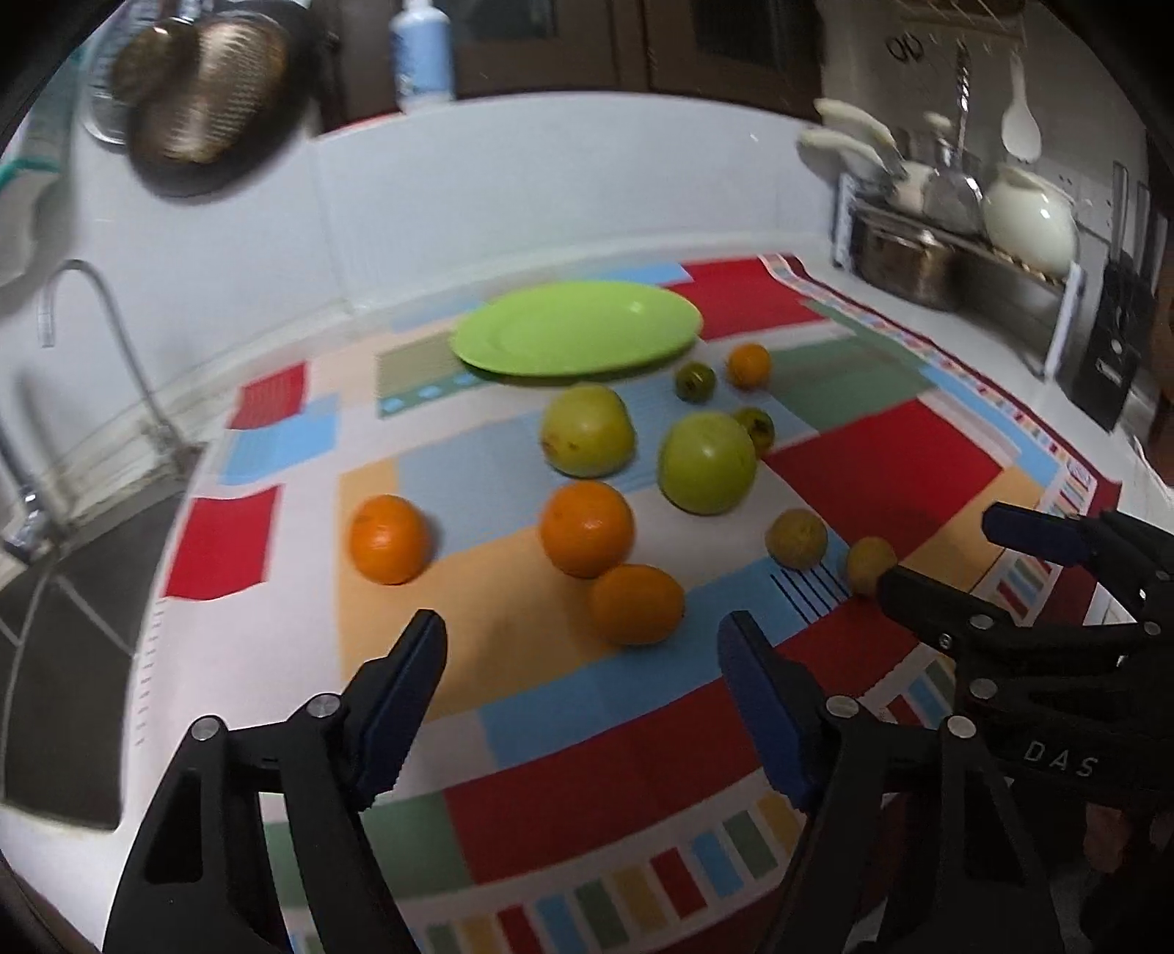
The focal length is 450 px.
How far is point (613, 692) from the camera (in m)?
0.156
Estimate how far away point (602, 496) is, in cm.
18.5
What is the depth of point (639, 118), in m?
0.379
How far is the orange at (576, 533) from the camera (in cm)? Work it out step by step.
Physical size ~ 3.9 cm
Edge pixels: (545, 552), (627, 504)
Size in pixels = sqrt((627 - 545)**2 + (552 - 504)**2) = 95 px
Distance from the camera = focal length * physical size / size in pixels = 450 * 3.9 / 95 = 18.5 cm
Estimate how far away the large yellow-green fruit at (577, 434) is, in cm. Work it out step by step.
Physical size ~ 4.6 cm
Edge pixels: (542, 448), (628, 416)
Size in pixels = sqrt((628 - 542)**2 + (448 - 416)**2) = 92 px
Distance from the camera = focal length * physical size / size in pixels = 450 * 4.6 / 92 = 22.5 cm
